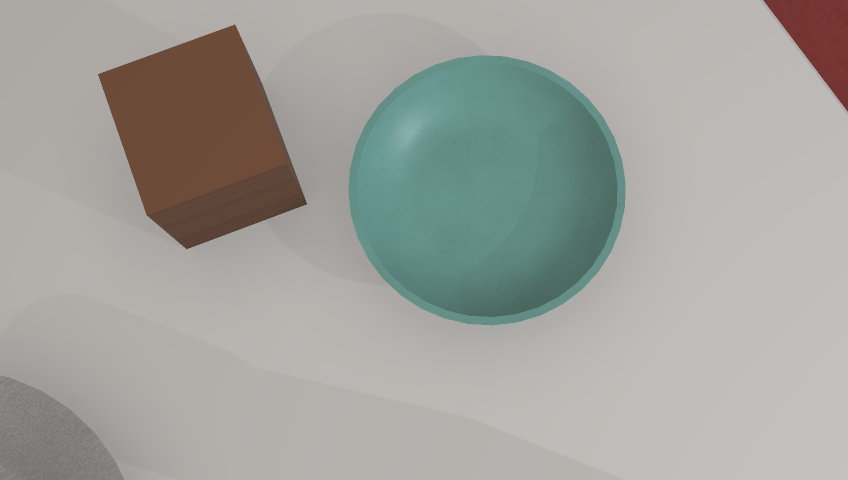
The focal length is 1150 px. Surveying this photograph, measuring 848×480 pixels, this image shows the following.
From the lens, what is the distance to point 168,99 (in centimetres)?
38.5

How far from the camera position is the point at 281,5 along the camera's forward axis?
0.457 meters

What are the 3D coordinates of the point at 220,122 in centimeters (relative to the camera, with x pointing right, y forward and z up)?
(-6.8, 38.4, 3.9)

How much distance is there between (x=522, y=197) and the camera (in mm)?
438

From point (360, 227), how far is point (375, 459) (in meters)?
0.086

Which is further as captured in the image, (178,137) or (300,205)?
(300,205)

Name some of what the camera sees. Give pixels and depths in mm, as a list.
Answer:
- bowl [487,190]: 438 mm

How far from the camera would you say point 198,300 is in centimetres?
43.6

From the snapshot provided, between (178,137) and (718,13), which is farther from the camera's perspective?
(718,13)

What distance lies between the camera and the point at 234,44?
0.389m

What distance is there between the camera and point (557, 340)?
432 millimetres

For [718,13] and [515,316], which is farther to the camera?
[718,13]

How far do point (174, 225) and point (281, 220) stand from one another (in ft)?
0.167

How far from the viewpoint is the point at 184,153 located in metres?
0.382

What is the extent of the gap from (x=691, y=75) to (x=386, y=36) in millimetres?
120

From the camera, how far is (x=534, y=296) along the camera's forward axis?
42.1 cm

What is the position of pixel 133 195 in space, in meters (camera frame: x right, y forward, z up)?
(-0.112, 0.443, 0.017)

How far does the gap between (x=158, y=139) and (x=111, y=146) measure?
7.3cm
